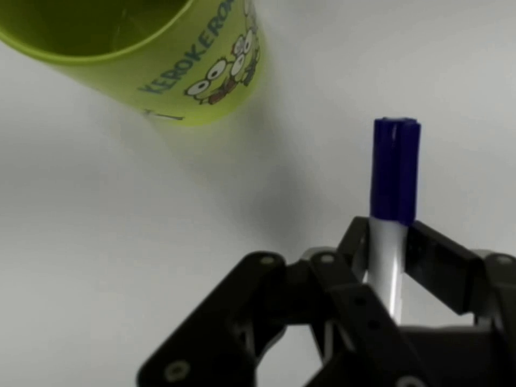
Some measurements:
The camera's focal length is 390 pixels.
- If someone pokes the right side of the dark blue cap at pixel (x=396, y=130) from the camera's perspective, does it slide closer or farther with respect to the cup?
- closer
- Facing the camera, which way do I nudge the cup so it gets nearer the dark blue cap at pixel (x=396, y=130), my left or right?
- left
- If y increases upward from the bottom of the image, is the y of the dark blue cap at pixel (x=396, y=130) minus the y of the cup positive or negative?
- negative
